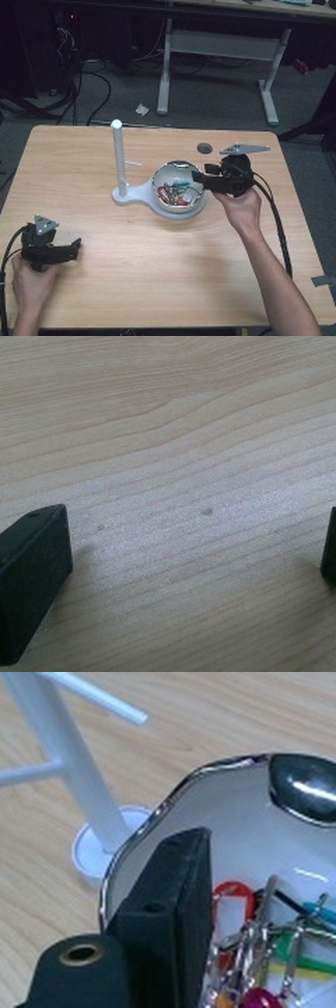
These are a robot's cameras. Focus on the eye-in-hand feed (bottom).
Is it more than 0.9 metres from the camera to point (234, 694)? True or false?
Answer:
False.
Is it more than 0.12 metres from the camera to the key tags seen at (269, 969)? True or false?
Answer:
True.
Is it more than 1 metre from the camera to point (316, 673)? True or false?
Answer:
False.
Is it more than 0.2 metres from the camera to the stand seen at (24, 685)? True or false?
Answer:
True.
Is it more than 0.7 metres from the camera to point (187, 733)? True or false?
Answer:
False.
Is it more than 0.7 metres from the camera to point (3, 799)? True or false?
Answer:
False.
